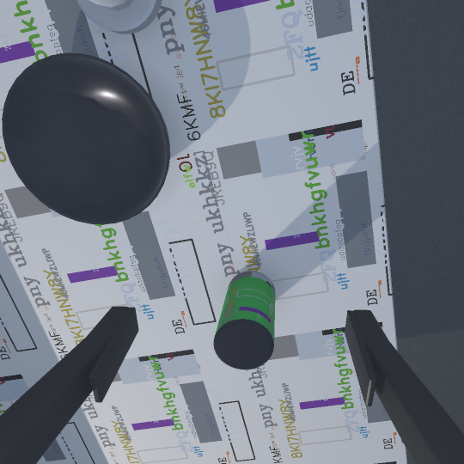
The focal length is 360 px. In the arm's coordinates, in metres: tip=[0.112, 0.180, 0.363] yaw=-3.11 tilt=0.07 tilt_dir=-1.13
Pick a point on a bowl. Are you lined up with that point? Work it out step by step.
Bowl: pixel (86, 138)
Spot straight below the gripper: (267, 171)
Error right in the picture ≈ -0.218 m
Error up in the picture ≈ 0.034 m
Picture right, in the arm's axes = (cos(yaw), sin(yaw)) = (cos(-3.11), sin(-3.11)) = (-1.000, -0.032)
Picture up, in the arm's axes = (-sin(yaw), cos(yaw)) = (0.032, -1.000)
Move = error right * picture right + error up * picture up = -0.218 * (-1.000, -0.032) + 0.034 * (0.032, -1.000) = (0.219, -0.027) m
Target = tip + move = (0.112, 0.180) + (0.219, -0.027) = (0.331, 0.153) m
Length of the move = sqrt(0.219^2 + (-0.027)^2) = 0.221 m
Lined up (within 0.02 m)? 0.221 >= 0.02, so no
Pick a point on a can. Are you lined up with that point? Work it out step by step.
Can: pixel (247, 322)
Spot straight below the gripper: (267, 171)
Error right in the picture ≈ -0.015 m
Error up in the picture ≈ -0.139 m
Picture right, in the arm's axes = (cos(yaw), sin(yaw)) = (cos(-3.11), sin(-3.11)) = (-1.000, -0.032)
Picture up, in the arm's axes = (-sin(yaw), cos(yaw)) = (0.032, -1.000)
Move = error right * picture right + error up * picture up = -0.015 * (-1.000, -0.032) + (-0.139) * (0.032, -1.000) = (0.011, 0.139) m
Target = tip + move = (0.112, 0.180) + (0.011, 0.139) = (0.123, 0.319) m
Length of the move = sqrt(0.011^2 + 0.139^2) = 0.139 m
Lined up (within 0.02 m)? 0.139 >= 0.02, so no
